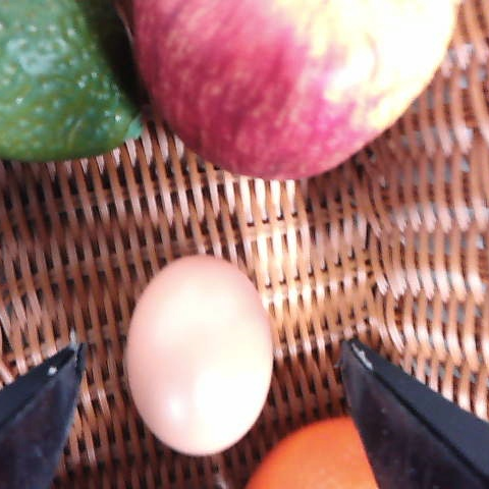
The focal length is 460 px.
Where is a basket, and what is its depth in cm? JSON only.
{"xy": [306, 246], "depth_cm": 16.1}
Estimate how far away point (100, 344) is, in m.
0.160
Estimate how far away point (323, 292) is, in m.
0.165
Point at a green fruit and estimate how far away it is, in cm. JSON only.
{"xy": [1, 77], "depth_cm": 10.0}
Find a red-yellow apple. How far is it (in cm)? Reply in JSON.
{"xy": [287, 82], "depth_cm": 8.5}
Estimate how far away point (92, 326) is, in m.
0.161
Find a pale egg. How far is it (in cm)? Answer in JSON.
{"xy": [200, 350], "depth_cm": 12.3}
